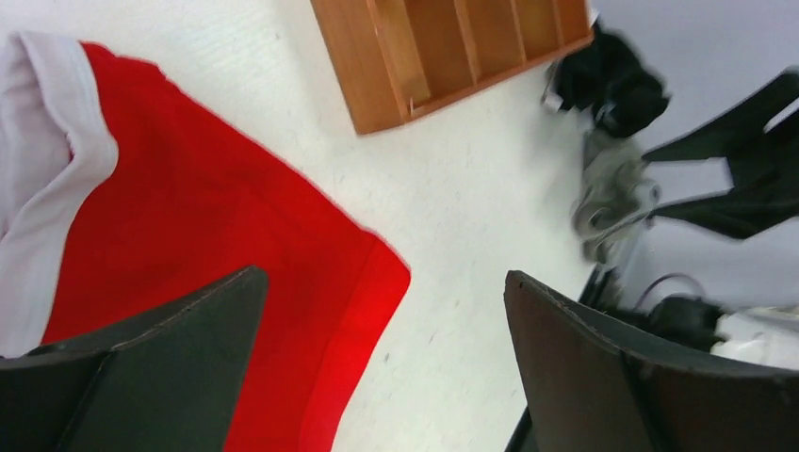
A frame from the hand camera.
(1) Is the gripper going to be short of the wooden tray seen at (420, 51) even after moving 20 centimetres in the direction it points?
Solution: yes
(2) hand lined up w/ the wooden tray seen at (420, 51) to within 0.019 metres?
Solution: no
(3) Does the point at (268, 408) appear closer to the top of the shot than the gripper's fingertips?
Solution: no
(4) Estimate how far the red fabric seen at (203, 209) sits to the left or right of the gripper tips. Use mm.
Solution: 99 millimetres left
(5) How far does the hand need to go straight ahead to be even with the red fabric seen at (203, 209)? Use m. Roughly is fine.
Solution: 0.06 metres
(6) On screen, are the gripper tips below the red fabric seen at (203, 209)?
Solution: yes
